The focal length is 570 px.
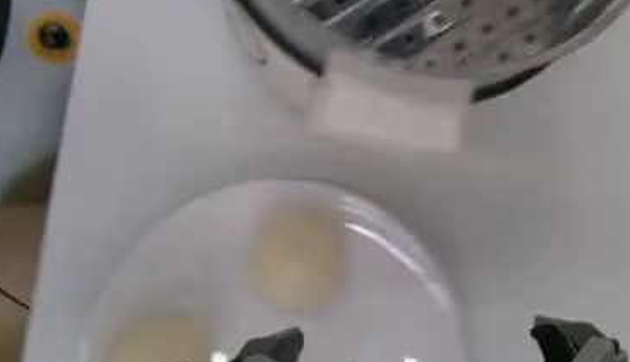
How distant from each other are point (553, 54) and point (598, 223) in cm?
29.2

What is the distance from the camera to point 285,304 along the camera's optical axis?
0.492m

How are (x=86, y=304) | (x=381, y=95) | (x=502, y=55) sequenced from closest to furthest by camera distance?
(x=381, y=95) → (x=502, y=55) → (x=86, y=304)

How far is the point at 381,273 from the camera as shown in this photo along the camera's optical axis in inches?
19.69

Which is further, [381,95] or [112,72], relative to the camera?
[112,72]

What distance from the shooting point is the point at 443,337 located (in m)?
0.496

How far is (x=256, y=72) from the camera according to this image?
51.7 centimetres

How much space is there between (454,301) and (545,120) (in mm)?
204

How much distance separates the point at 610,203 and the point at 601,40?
6.75 inches

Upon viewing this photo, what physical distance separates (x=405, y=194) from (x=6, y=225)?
960mm

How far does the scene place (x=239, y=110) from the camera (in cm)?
51.0

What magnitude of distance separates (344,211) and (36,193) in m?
0.805

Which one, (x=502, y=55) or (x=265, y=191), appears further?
(x=265, y=191)

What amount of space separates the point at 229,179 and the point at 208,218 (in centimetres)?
4.1

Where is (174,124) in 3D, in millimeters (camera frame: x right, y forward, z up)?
(-117, 502, 47)

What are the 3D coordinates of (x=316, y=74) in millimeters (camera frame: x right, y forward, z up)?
(2, 381, 70)

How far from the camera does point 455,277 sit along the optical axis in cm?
51.4

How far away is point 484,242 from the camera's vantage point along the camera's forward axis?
0.522m

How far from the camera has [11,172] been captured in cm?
100.0

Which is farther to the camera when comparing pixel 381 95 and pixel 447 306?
pixel 447 306

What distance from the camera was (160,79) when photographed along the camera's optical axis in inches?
19.91

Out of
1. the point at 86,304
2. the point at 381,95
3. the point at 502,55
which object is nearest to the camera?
the point at 381,95

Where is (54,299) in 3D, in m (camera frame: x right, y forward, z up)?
(-0.205, 0.475, -0.095)
